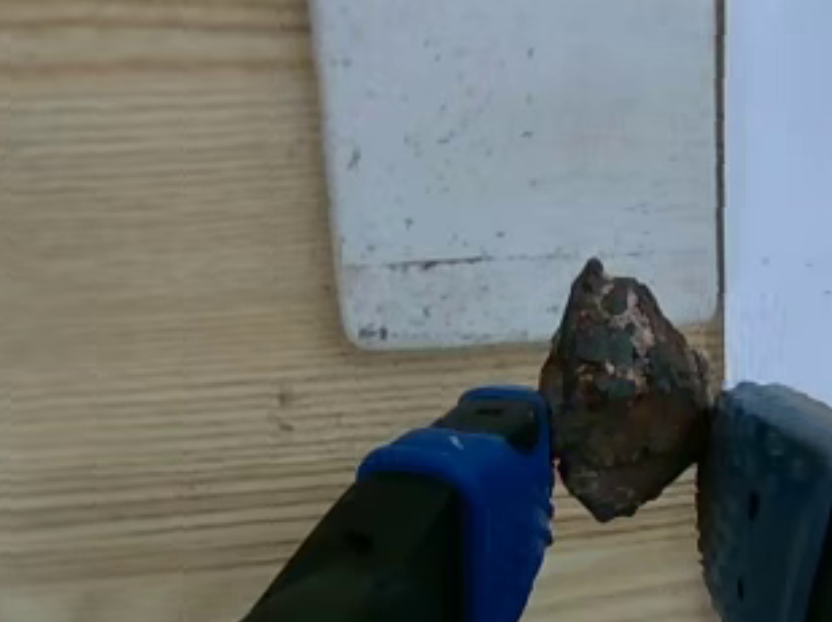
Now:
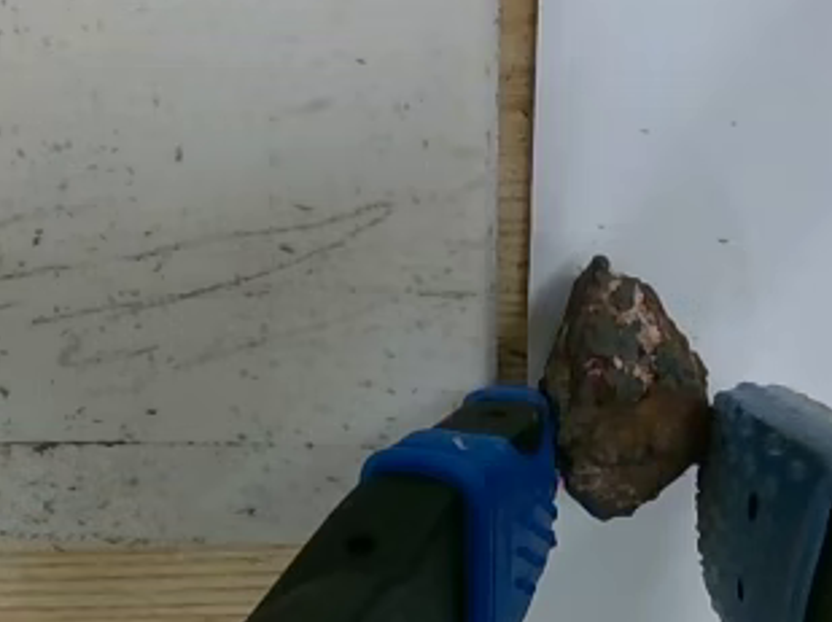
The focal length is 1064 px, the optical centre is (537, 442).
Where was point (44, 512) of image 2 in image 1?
[423, 316]
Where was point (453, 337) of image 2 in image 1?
[689, 171]
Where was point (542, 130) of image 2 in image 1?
[726, 47]
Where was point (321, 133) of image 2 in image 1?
[615, 36]
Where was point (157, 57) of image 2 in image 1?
out of view
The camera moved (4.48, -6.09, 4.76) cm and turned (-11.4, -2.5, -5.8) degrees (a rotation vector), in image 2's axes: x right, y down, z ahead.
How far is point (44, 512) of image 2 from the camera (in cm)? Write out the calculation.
Match in image 1: (423, 316)
Lens distortion: small
Without the rotation = (423, 316) rotated by (11.4, 2.5, 5.8) degrees = (491, 85)
Disparity in x = 491 - 44 = 447 px
Pixels from centre = 491 - 537 = -46 px
Depth = (focal length * move right - pixels from centre * move ahead) / disparity = (1064 * 4.48 - (-46) * 4.76) / 447 = (4766.72 - (-218.96)) / 447 = 4985.68 / 447 = 11.2 cm
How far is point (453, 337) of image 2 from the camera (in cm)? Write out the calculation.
Match in image 1: (689, 171)
Lens distortion: small
Without the rotation = (689, 171) rotated by (11.4, 2.5, 5.8) degrees = (790, -52)
Disparity in y = -52 - 337 = -389 px
Pixels from centre = -52 - 442 = -494 px
Depth = (focal length * move down - pixels from centre * move ahead) / disparity = (1064 * (-6.09) - (-494) * 4.76) / (-389) = (-6479.76 - (-2351.44)) / (-389) = -4128.32 / (-389) = 10.6 cm
